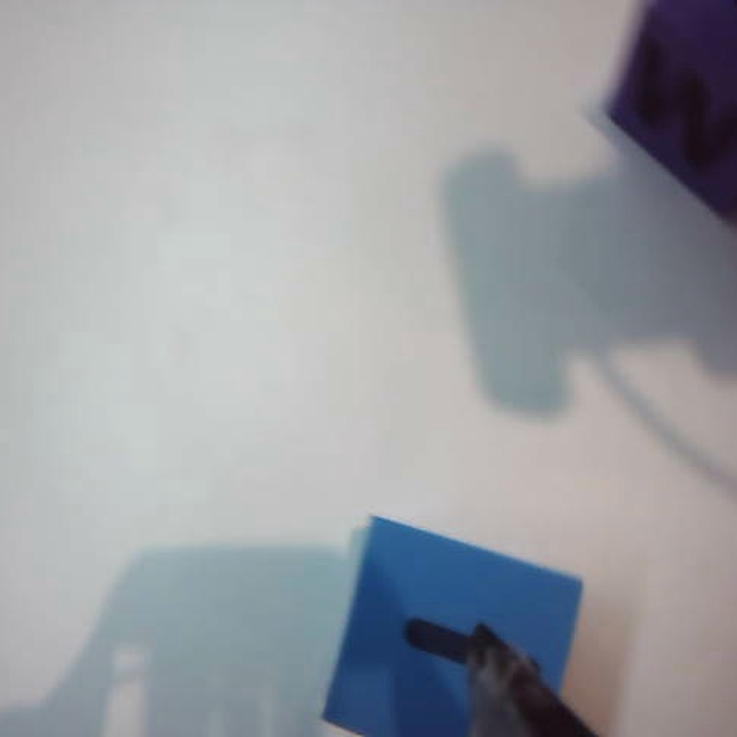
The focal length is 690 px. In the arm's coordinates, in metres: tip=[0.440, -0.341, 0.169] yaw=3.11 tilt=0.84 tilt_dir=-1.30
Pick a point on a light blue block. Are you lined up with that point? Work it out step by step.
Light blue block: at (455, 630)
Where the gripper would land if lowered straight down: (333, 619)
Offset right in the image ≈ 0.028 m
Offset up in the image ≈ -0.001 m
Image right, in the arm's axes = (cos(yaw), sin(yaw)) = (cos(3.11), sin(3.11)) = (-1.000, 0.032)
Image up, in the arm's axes = (-sin(yaw), cos(yaw)) = (-0.032, -1.000)
Move = offset right × image right + offset up × image up = 0.028 × (-1.000, 0.032) + (-0.001) × (-0.032, -1.000) = (-0.028, 0.002) m
Target = tip + move = (0.440, -0.341) + (-0.028, 0.002) = (0.412, -0.339) m
Length of the move = √((-0.028)² + 0.002²) = 0.028 m
Lined up (within 0.02 m)? 0.028 ≥ 0.02, so no
